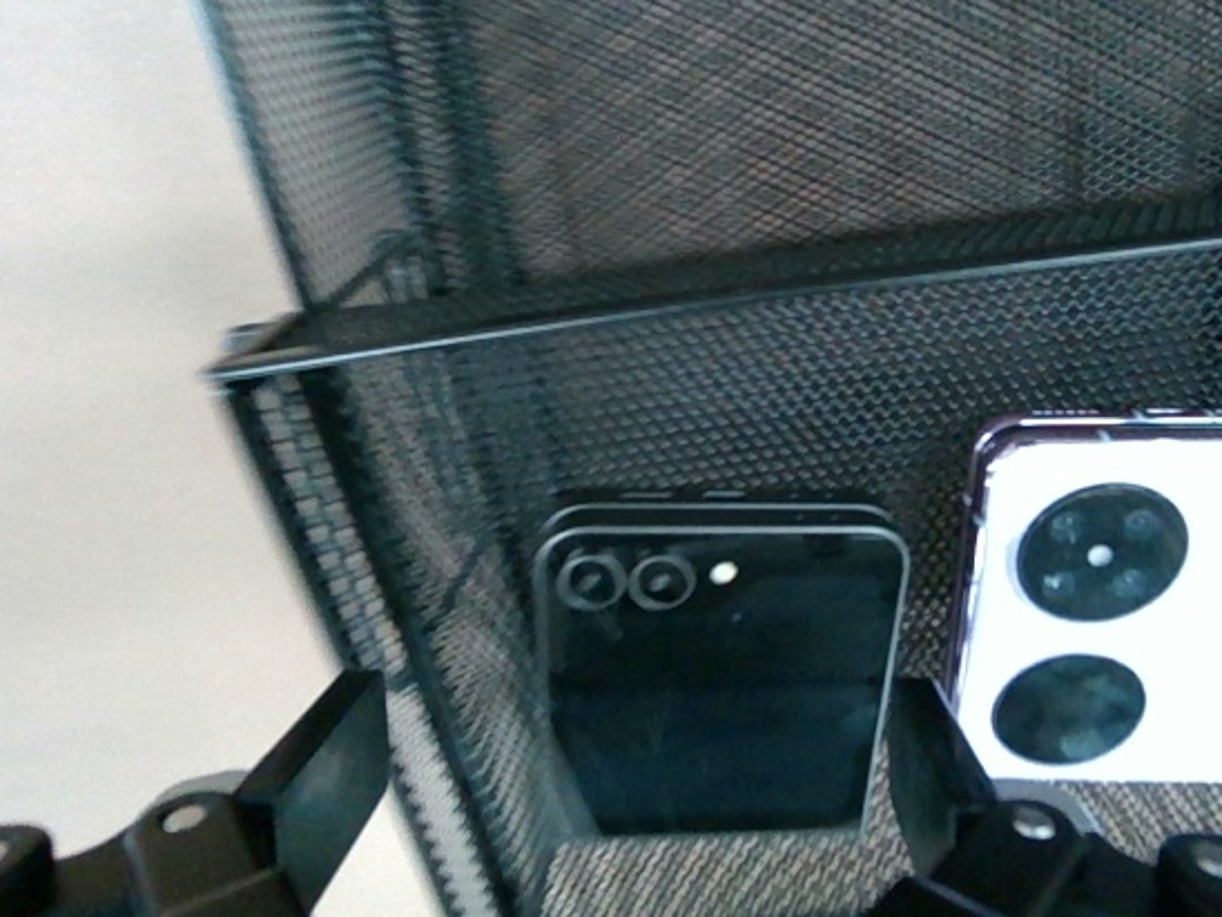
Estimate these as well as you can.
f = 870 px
**Looking at the picture, what's the actual width of the small black phone at (721, 628)? Measure in centimetres. A rough figure will do. Tell me briefly.**
About 7 cm across.

**For this image, determine the depth of the small black phone at (721, 628). Measure in centimetres. A rough figure will do. Tell me briefly.**
17 cm, roughly.

